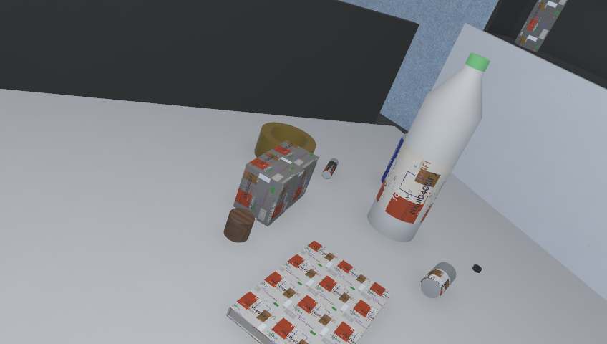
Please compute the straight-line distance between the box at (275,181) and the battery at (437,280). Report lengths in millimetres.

I get 268 mm.

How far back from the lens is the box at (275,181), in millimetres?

About 630 mm.

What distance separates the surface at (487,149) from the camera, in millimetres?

Somewhere near 1108 mm.

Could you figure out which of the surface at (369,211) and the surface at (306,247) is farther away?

The surface at (369,211).

